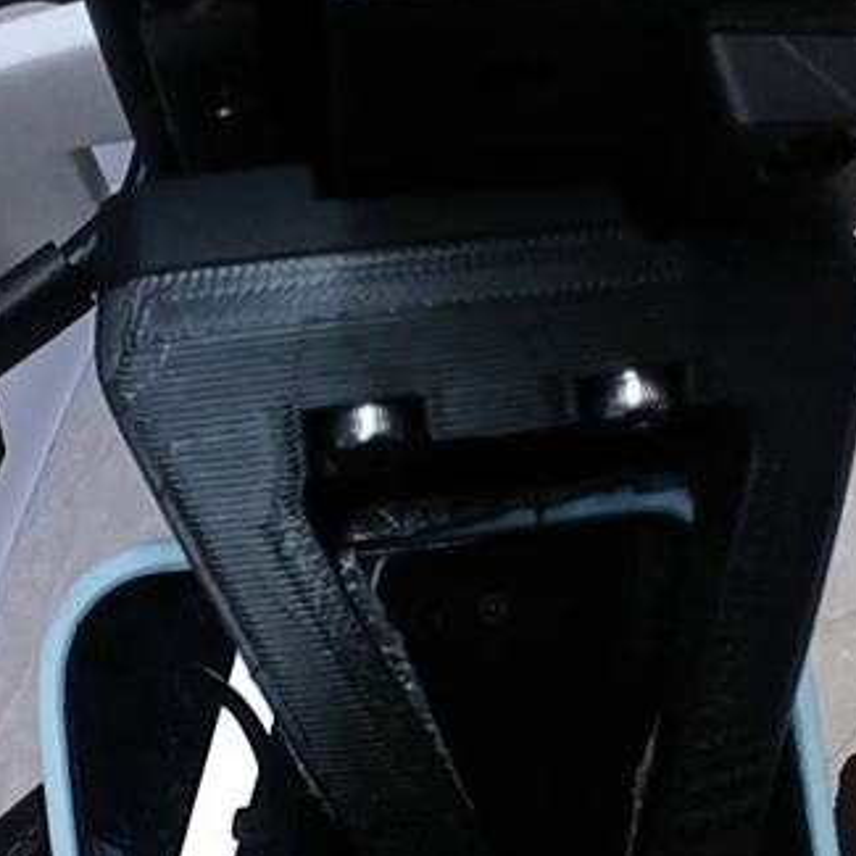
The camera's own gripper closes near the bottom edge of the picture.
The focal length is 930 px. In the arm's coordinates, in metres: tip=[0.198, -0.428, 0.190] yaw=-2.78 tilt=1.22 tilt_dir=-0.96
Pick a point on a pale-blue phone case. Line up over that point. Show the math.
Pale-blue phone case: at (114, 775)
Spot straight below the gripper: (467, 828)
Offset right in the image ≈ -0.018 m
Offset up in the image ≈ 0.000 m
Image right, in the arm's axes = (cos(yaw), sin(yaw)) = (cos(-2.78), sin(-2.78)) = (-0.935, -0.354)
Image up, in the arm's axes = (-sin(yaw), cos(yaw)) = (0.354, -0.935)
Move = offset right × image right + offset up × image up = -0.018 × (-0.935, -0.354) + 0.000 × (0.354, -0.935) = (0.017, 0.006) m
Goal = tip + move = (0.198, -0.428) + (0.017, 0.006) = (0.215, -0.422) m
Distance to move = √(0.017² + 0.006²) = 0.018 m
Already lined up (within 0.02 m)? 0.018 < 0.02, so yes
